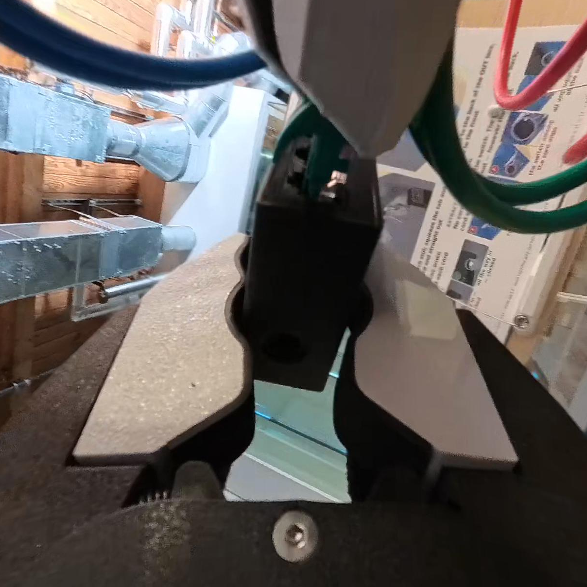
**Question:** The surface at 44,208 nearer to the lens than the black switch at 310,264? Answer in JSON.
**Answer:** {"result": false}

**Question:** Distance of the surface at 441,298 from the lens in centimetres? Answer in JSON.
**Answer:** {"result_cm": 9.6}

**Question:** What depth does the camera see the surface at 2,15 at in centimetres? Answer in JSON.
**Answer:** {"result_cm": 6.7}

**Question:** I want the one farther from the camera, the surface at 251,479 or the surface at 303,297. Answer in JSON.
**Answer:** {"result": "surface at 251,479"}

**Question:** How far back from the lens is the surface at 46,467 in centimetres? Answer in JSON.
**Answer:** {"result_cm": 6.3}

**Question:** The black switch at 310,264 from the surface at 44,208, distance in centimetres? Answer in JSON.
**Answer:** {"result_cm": 313.3}

